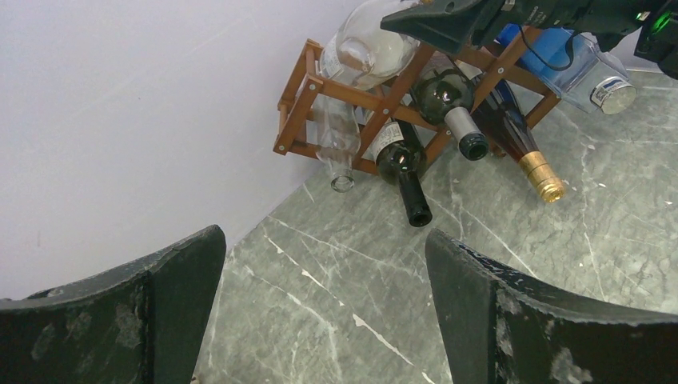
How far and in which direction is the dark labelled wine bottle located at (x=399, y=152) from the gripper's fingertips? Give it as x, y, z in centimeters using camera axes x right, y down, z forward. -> (9.1, -7.6, 33.2)
